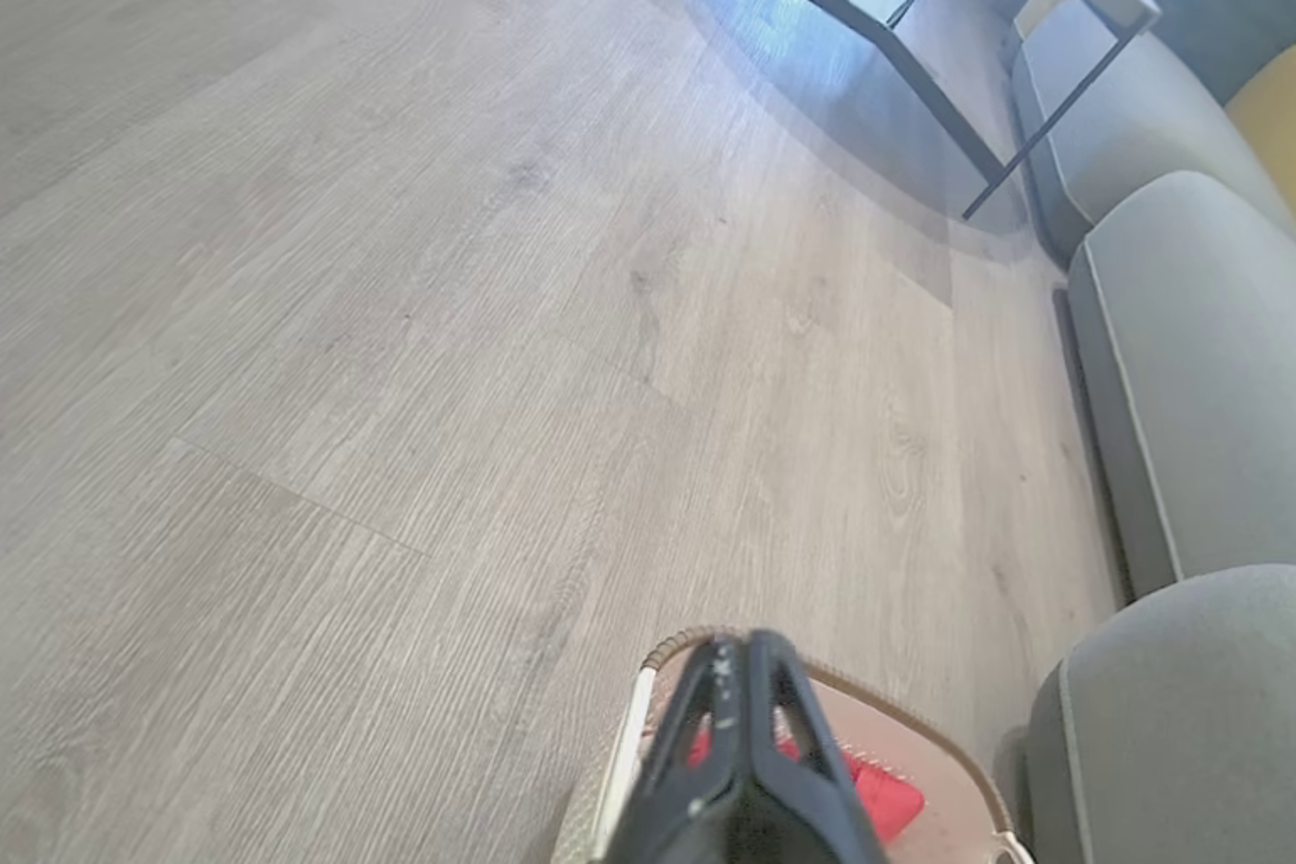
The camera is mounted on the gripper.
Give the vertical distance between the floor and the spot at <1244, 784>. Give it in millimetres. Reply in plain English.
It's 250 millimeters up.

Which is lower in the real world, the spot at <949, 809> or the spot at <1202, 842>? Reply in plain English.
The spot at <949, 809> is lower.

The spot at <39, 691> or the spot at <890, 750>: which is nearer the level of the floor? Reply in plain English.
It's the spot at <39, 691>.

